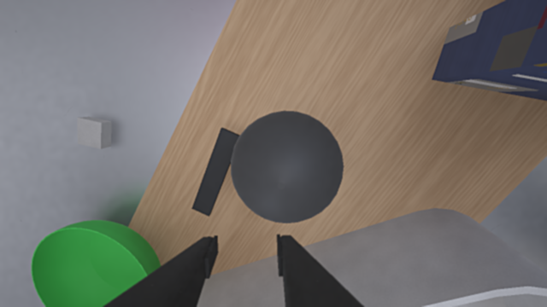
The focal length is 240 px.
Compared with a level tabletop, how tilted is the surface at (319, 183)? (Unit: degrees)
approximately 35 degrees
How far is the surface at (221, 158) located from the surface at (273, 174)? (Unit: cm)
approximately 8.8 cm
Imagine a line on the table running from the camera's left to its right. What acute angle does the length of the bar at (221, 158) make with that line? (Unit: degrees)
approximately 67 degrees
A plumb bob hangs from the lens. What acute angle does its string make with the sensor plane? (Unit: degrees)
approximately 75 degrees
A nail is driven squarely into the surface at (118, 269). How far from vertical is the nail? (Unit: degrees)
approximately 0 degrees
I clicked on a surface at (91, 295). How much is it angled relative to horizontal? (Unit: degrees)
approximately 48 degrees
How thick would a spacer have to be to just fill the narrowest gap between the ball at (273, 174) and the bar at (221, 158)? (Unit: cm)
approximately 1.7 cm
